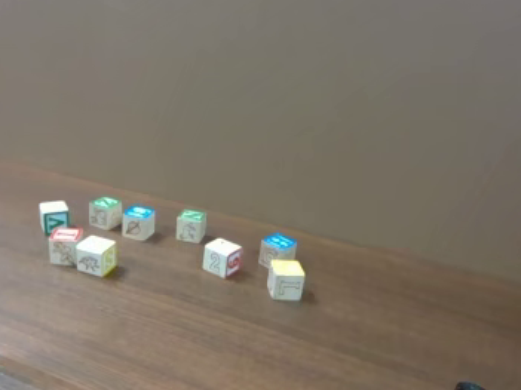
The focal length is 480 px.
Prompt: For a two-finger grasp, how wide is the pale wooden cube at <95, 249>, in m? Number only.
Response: 0.040

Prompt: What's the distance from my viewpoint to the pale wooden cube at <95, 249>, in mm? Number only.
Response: 489

